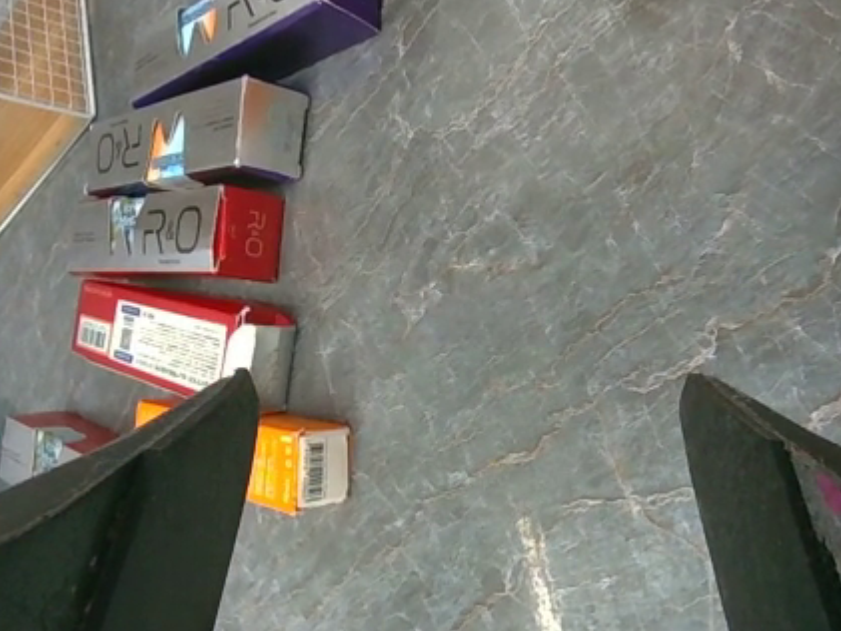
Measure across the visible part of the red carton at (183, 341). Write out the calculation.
Real size ~ 5.2 cm
Edges: (175, 391), (191, 296)
Apparent size = sqrt((191 - 175)**2 + (391 - 296)**2) = 96 px
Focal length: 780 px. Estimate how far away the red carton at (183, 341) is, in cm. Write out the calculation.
Distance from the camera = focal length * real size / apparent size = 780 * 5.2 / 96 = 42.2 cm
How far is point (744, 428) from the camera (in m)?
0.116
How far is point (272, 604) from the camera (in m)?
0.413
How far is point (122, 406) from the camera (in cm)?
53.8
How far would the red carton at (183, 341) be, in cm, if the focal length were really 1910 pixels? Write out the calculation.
Distance from the camera = focal length * real size / apparent size = 1910 * 5.2 / 96 = 103.5 cm
